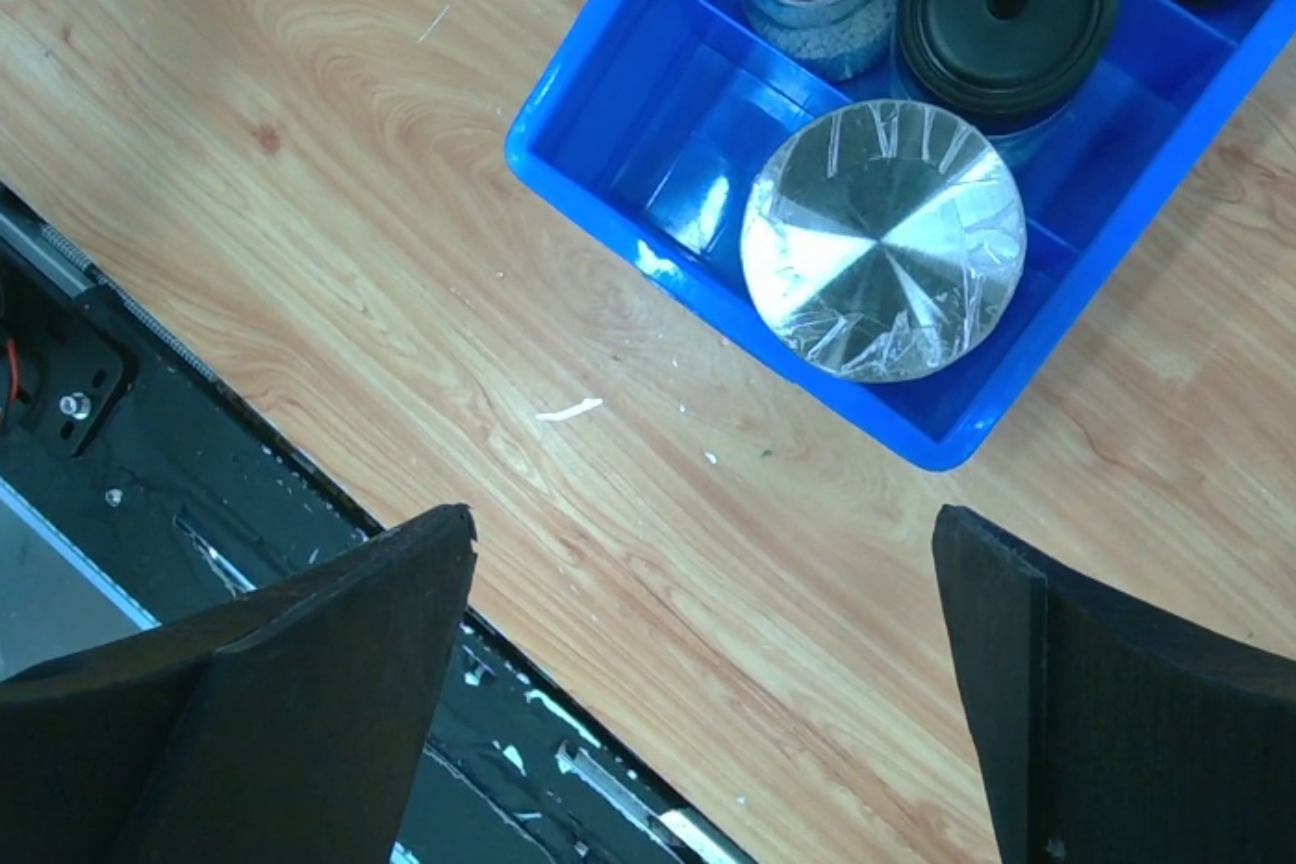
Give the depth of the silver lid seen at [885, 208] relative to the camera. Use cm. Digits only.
19.2
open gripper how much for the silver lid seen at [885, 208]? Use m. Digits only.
0.067
